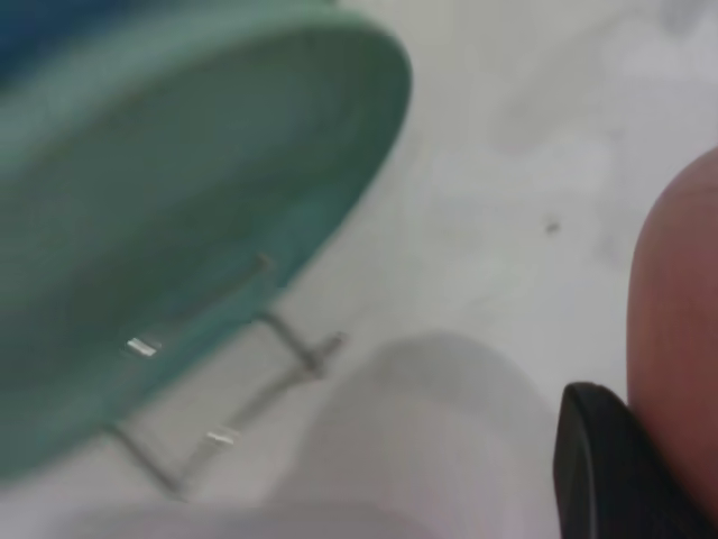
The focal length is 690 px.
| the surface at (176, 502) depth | 0.295 meters. |
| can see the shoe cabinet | False. |
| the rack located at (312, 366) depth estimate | 0.327 meters. |
